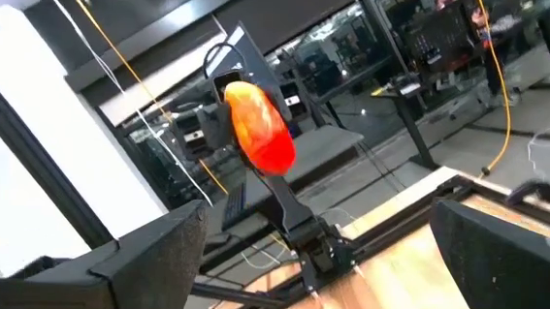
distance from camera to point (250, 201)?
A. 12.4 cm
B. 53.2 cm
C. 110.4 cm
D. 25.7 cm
C
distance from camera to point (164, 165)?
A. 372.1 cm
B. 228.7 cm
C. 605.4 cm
A
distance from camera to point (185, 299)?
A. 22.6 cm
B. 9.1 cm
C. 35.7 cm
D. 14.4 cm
B
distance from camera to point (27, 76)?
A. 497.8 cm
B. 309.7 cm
B
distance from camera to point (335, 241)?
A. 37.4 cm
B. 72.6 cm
B
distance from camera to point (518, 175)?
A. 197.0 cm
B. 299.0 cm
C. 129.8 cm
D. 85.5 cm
A
